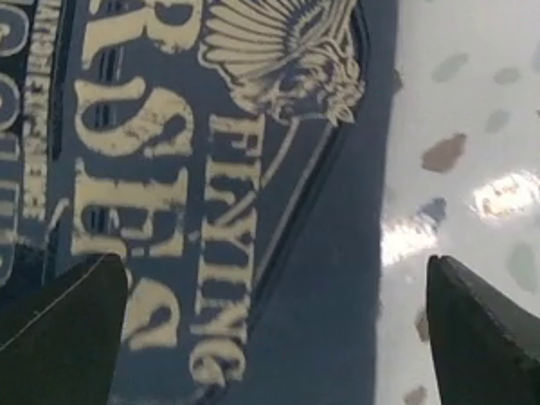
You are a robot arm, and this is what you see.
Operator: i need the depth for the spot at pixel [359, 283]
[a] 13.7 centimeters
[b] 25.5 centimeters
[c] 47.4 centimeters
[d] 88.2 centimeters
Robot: b
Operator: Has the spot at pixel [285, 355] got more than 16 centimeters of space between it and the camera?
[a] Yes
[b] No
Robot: a
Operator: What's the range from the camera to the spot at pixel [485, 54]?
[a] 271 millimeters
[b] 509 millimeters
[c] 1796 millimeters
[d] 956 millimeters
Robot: a
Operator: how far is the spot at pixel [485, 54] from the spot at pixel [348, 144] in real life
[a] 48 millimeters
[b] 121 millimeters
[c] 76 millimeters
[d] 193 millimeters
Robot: c
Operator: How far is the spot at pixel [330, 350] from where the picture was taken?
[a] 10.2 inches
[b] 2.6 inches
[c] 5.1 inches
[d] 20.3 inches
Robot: a
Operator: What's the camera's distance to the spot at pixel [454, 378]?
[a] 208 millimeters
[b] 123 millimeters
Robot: b
